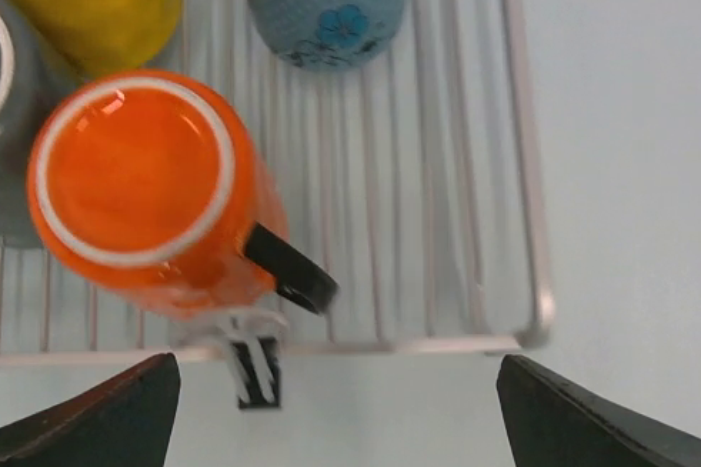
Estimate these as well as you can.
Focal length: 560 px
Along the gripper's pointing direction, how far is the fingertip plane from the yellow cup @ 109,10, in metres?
Around 0.181 metres.
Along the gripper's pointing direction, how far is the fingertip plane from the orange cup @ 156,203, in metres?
Around 0.070 metres.
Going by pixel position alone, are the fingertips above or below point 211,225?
Below.
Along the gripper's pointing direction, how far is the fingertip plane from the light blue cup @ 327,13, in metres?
Around 0.175 metres.
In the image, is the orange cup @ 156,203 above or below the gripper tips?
Above.
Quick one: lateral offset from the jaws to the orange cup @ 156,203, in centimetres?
Left 6.3 centimetres.
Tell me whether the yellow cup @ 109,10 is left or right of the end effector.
Left.
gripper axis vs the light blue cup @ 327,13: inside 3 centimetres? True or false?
True.
